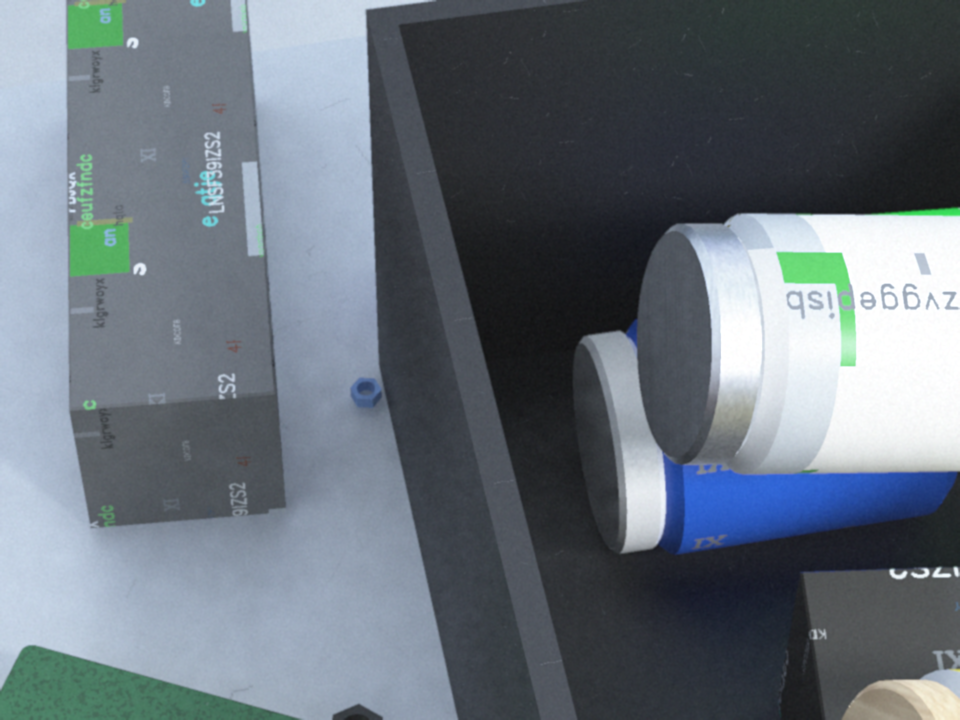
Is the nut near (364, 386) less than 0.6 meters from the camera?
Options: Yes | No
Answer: No
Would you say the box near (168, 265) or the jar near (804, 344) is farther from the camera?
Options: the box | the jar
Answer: the box
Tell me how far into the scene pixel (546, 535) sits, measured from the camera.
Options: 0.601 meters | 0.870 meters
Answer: 0.870 meters
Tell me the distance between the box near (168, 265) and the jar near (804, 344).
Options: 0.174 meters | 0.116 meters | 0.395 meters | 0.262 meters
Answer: 0.262 meters
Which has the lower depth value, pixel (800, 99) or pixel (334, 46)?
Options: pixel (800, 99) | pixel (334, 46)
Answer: pixel (800, 99)
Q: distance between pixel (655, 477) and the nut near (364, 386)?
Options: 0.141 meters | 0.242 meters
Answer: 0.141 meters
